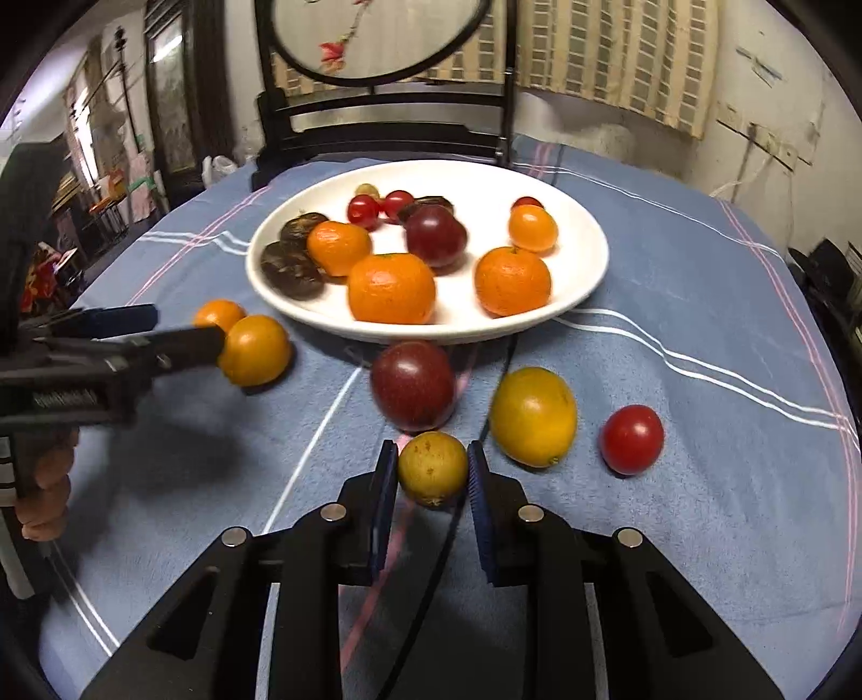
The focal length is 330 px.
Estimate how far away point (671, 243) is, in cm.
26.8
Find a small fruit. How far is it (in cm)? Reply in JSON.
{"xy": [432, 469], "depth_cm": 10.6}
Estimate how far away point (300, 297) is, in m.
0.19
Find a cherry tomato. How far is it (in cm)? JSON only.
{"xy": [632, 439], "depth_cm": 11.7}
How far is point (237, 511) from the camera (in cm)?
12.3
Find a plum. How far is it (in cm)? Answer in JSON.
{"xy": [414, 385], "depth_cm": 13.0}
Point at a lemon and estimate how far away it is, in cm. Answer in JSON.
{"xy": [534, 416], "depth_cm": 11.9}
